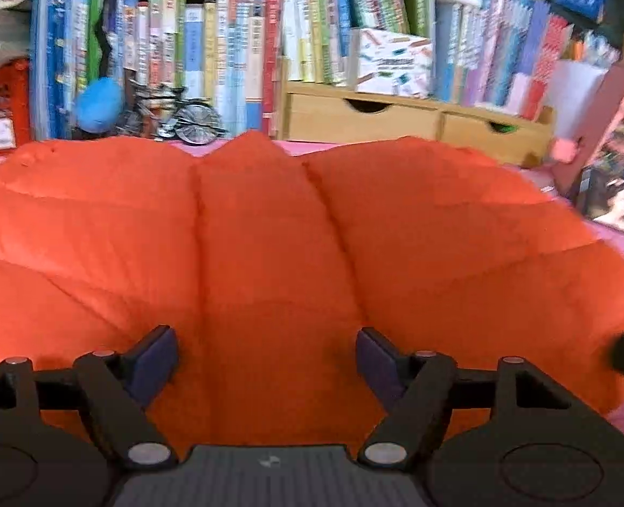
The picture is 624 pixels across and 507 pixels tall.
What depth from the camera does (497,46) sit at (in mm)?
559

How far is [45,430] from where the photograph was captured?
0.058 meters

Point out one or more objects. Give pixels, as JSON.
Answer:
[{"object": "bright orange quilted puffer jacket", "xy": [258, 255]}]

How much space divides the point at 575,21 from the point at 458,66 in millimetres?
290

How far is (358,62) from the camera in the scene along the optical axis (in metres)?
0.516

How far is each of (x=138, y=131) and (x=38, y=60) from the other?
184 millimetres

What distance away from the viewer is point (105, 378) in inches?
3.10

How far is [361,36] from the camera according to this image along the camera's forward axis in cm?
49.4

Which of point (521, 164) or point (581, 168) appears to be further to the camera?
point (521, 164)

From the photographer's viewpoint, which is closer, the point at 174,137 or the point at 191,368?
the point at 191,368

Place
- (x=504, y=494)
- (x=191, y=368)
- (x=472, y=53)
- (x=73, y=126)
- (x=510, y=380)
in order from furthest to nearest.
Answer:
(x=472, y=53) → (x=73, y=126) → (x=191, y=368) → (x=510, y=380) → (x=504, y=494)

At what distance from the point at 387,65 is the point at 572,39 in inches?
15.08

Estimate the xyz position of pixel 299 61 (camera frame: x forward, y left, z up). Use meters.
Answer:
(0.561, 0.014, 0.289)

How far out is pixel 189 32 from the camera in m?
0.493

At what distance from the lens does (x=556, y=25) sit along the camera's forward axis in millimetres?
540

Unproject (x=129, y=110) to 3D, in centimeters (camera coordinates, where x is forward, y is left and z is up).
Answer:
(48.0, 24.3, 19.4)

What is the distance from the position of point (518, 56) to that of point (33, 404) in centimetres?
76.0

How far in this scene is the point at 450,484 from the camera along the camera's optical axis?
5.4 cm
